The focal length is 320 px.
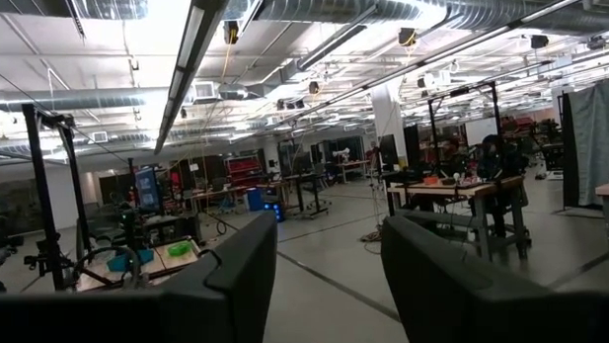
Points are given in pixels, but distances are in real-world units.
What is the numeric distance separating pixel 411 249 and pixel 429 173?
3904 mm

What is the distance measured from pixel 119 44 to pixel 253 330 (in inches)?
170.28

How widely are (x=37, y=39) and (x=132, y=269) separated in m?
2.92

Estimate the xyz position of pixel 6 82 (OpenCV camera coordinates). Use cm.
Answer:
(-356.7, -106.2, 378.0)

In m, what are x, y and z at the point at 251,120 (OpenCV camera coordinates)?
(-0.944, -0.909, 5.678)

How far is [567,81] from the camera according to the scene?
5.02 m

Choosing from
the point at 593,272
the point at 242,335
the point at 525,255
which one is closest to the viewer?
the point at 242,335

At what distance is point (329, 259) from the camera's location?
12.662 feet

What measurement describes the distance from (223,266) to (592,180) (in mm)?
4373

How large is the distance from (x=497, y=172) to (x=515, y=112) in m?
2.67

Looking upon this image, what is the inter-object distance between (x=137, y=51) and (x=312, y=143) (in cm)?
308.8

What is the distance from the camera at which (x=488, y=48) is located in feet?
16.11

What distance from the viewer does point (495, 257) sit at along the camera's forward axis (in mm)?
3244

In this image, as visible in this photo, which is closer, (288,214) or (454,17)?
(454,17)

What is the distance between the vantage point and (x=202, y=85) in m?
5.01

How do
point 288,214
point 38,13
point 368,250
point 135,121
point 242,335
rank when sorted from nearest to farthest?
1. point 242,335
2. point 38,13
3. point 368,250
4. point 135,121
5. point 288,214

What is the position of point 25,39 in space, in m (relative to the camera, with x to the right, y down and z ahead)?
(-2.787, -1.319, 3.149)

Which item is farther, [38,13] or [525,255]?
[525,255]

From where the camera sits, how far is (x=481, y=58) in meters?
5.03

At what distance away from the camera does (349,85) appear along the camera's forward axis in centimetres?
549.4

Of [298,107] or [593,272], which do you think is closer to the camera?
[593,272]

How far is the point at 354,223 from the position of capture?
5.14m

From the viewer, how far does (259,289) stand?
0.08 meters
